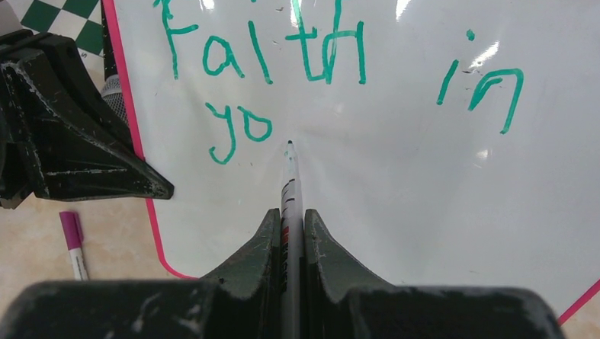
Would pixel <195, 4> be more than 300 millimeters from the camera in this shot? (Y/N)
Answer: N
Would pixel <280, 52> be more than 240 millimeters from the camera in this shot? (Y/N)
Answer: N
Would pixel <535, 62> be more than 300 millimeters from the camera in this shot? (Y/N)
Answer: N
